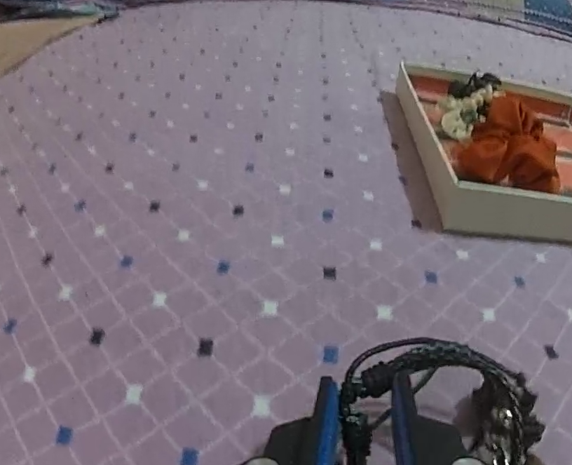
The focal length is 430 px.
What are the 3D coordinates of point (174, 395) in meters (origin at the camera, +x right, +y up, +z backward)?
(-0.046, -0.063, -0.161)

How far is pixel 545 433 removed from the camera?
14.1cm

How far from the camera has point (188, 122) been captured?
1.191 feet

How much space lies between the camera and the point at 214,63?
1.643 ft

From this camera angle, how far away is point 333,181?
29.0 cm

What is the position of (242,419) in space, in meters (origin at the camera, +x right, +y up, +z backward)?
(-0.018, -0.070, -0.153)

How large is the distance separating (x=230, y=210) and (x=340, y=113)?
0.175 meters

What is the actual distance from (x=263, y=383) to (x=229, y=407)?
0.057 feet

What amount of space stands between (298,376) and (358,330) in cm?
3.7

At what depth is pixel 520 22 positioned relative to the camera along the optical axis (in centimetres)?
88.9

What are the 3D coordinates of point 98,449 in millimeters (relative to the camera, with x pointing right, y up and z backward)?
(-76, -79, -140)

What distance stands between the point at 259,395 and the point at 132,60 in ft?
1.657

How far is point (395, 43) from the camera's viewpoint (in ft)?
1.962

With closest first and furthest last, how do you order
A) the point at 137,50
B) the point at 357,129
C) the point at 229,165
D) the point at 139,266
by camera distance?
the point at 139,266 → the point at 229,165 → the point at 357,129 → the point at 137,50

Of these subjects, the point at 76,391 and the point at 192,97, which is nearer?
the point at 76,391

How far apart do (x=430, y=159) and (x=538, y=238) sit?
0.092 metres

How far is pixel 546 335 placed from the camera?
183mm

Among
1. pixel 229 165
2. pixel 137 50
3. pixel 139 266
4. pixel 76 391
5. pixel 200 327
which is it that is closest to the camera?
pixel 76 391

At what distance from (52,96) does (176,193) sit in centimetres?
29.9

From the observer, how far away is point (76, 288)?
20.6 centimetres

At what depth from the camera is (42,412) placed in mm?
150

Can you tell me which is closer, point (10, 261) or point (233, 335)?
point (233, 335)
